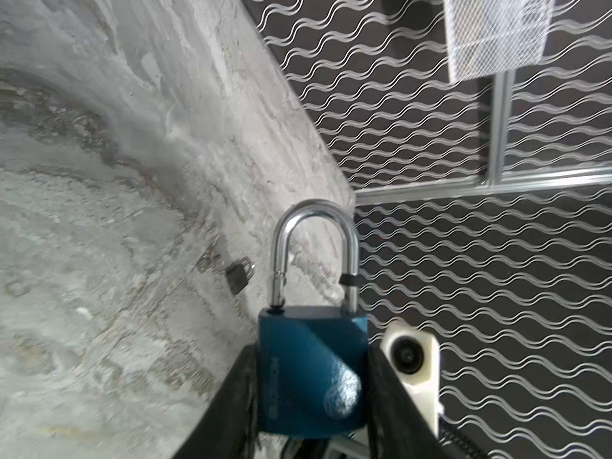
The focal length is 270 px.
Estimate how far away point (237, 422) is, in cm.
6.8
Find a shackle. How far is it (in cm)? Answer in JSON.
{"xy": [313, 207], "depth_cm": 9.4}
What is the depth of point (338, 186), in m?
0.76
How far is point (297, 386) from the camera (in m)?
0.08
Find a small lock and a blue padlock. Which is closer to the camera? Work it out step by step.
Small lock: pixel (239, 272), depth ≈ 38.7 cm
Blue padlock: pixel (313, 339), depth ≈ 8.4 cm
Compare the depths: 8.4 < 38.7
Answer: blue padlock
